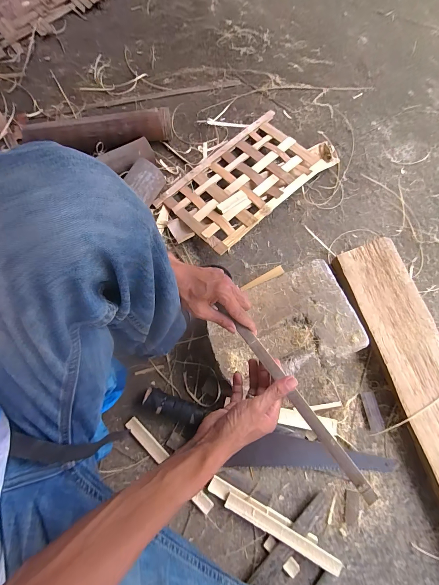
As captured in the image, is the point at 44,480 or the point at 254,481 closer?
the point at 44,480

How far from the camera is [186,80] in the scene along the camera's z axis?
31.25 inches

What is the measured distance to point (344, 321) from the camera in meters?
0.553

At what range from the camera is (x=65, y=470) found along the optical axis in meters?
0.369

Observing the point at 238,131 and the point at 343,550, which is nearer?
the point at 343,550

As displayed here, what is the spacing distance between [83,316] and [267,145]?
27.29 inches

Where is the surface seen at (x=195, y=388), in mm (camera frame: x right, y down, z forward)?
(-50, 207, 613)

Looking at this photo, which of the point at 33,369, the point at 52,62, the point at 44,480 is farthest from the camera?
the point at 52,62

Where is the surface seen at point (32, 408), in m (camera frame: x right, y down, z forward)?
(-0.197, 0.121, 0.300)

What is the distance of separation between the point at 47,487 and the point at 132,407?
0.252 meters

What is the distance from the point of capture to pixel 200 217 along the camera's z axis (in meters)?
0.681

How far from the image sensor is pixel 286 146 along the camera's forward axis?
2.376 feet

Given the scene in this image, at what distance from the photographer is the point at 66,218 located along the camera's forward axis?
0.538 feet

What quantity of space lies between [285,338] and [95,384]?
1.197 ft

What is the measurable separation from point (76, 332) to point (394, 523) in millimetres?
692

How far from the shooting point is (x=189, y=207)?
698mm

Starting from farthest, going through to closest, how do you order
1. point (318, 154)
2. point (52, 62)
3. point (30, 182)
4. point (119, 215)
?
1. point (52, 62)
2. point (318, 154)
3. point (119, 215)
4. point (30, 182)

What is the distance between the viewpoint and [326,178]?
2.369 feet

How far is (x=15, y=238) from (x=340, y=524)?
713 millimetres

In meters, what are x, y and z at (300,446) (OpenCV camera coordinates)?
(0.161, 0.306, 0.566)

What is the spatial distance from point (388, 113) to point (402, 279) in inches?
19.01

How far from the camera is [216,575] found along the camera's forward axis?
41.6 cm

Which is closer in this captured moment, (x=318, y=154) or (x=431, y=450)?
(x=431, y=450)
